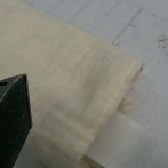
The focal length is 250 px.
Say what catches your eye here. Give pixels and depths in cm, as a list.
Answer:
- white tag (120, 152): 12.0 cm

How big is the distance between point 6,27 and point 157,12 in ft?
0.383

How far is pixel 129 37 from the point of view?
18.0 centimetres

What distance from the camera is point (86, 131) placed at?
0.104 meters

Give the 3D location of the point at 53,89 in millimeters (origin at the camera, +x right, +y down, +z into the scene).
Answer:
(-15, 3, 123)

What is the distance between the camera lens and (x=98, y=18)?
191 millimetres

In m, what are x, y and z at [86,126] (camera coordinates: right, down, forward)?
(0.001, 0.018, 0.105)

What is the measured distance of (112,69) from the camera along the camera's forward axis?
127mm

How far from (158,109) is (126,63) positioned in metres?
0.037

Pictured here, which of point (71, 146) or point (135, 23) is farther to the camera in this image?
point (135, 23)

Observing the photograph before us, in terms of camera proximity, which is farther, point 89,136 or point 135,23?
point 135,23

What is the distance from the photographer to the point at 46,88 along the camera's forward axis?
12.4 centimetres

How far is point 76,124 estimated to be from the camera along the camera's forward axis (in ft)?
0.347

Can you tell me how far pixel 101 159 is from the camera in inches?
4.62

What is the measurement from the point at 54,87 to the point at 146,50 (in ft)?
0.261

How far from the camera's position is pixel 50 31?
14.8cm

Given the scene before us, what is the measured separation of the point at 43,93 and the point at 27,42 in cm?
3.8

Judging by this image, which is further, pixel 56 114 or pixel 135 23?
pixel 135 23
